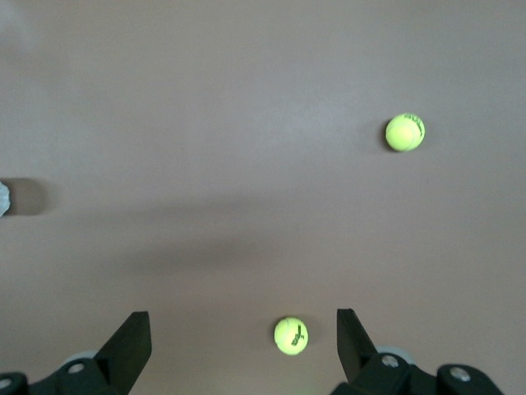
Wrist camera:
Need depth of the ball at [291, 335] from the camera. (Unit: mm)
621
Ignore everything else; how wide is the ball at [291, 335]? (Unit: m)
0.065
